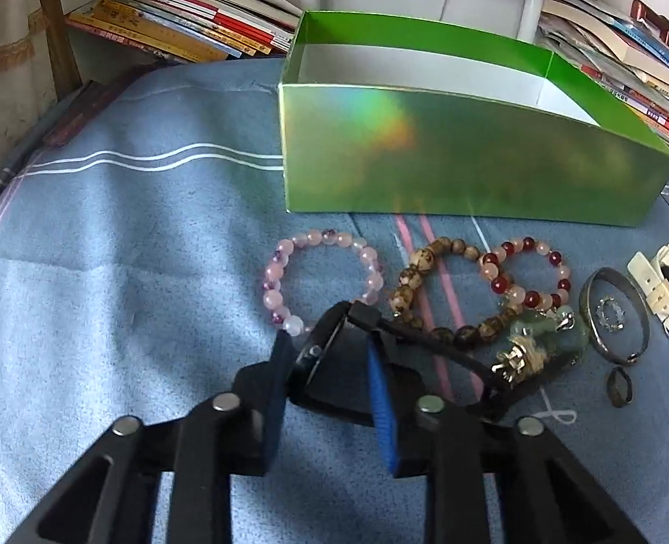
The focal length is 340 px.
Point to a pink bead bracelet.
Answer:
(321, 280)

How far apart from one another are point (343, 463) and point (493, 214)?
154 millimetres

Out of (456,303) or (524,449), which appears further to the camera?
(456,303)

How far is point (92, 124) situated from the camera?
245 millimetres

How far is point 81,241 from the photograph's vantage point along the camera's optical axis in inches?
6.18

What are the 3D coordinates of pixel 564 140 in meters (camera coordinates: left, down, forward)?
(-0.119, -0.066, 0.132)

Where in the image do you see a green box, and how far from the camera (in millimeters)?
[463,166], 153 millimeters

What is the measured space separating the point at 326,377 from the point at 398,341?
0.033m

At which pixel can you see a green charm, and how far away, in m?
(550, 340), 0.128 m

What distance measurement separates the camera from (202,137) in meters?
0.216

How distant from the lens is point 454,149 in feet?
0.475

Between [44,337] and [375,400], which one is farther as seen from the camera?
[44,337]

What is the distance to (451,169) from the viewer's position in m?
0.155

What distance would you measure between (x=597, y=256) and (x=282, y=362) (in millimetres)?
201

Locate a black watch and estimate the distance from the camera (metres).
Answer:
[343, 368], 0.127 metres

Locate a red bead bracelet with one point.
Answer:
[528, 275]

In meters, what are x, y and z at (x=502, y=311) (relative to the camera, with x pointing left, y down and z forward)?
(-0.078, 0.019, 0.141)

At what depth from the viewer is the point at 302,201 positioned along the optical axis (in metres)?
0.172

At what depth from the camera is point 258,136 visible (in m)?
0.220

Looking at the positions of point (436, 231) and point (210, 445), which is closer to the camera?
point (210, 445)

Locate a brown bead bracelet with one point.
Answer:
(435, 291)

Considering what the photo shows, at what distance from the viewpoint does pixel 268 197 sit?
18.1cm

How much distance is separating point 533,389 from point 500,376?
0.020 meters
